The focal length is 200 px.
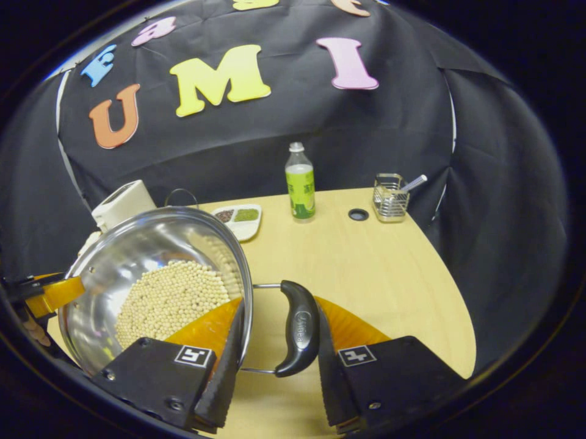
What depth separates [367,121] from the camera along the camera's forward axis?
23.68 inches

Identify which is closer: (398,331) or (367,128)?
(398,331)

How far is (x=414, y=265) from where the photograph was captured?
12.99 inches

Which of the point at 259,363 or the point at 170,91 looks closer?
the point at 259,363

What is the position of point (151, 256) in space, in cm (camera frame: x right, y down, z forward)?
(-18.9, 5.6, 20.8)

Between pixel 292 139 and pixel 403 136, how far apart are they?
442mm

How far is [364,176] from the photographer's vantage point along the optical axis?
0.73 meters

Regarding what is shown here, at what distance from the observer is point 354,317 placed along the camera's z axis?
103 mm

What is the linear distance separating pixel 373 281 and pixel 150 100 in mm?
966

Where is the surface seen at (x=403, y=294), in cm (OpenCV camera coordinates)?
(19.7, 14.5, 28.2)

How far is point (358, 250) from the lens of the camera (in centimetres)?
39.0

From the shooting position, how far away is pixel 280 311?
0.933 feet

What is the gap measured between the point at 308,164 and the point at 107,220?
22.98 inches

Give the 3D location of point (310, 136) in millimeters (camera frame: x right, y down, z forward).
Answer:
(68, -338, 648)

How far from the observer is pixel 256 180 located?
0.74 m

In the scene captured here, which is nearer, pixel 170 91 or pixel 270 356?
pixel 270 356

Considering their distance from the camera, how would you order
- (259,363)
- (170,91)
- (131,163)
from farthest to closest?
(131,163)
(170,91)
(259,363)

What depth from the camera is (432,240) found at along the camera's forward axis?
0.83 metres

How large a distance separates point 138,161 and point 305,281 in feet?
2.66

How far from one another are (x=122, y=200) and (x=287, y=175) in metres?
0.50

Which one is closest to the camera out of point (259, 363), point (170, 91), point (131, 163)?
point (259, 363)

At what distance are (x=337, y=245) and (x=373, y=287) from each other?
0.14 metres

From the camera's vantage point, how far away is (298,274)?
359mm
